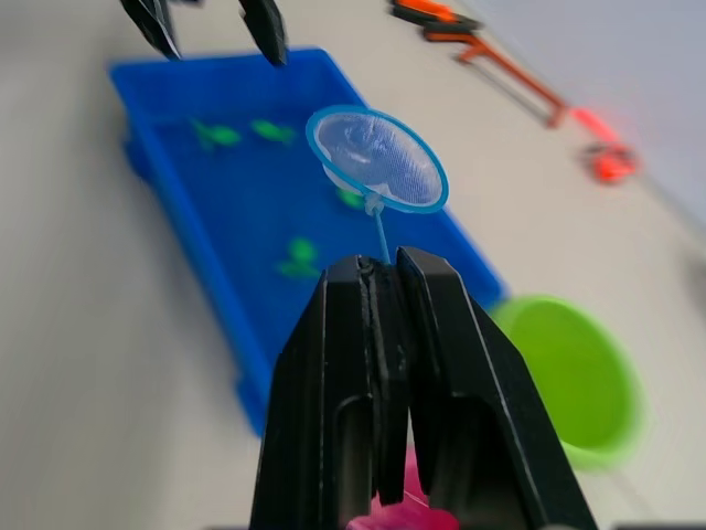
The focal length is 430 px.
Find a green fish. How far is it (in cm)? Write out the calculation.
Location: (273, 133)
Edge pixels: (250, 125), (292, 137)
Apparent size = sqrt((292 - 250)^2 + (137 - 125)^2) = 44 px
Actual size: about 3.6 cm
Distance = focal length * actual size / apparent size = 430 * 3.6 / 44 = 35.2 cm
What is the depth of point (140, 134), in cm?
27.5
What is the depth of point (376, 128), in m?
0.222
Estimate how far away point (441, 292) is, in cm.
7.0
